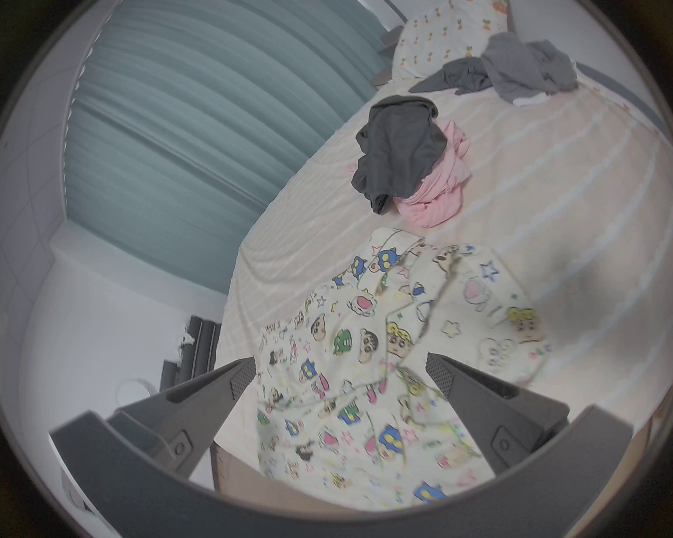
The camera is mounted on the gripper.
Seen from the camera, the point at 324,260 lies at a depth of 46.4 centimeters.
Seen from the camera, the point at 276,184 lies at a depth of 141.6 centimeters.
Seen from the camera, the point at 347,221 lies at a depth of 46.0 centimeters.
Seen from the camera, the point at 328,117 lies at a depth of 108.0 centimeters.
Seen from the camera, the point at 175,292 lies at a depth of 188.3 centimeters.
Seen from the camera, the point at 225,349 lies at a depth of 79.4 centimeters.
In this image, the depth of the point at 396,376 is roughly 21.3 centimeters.
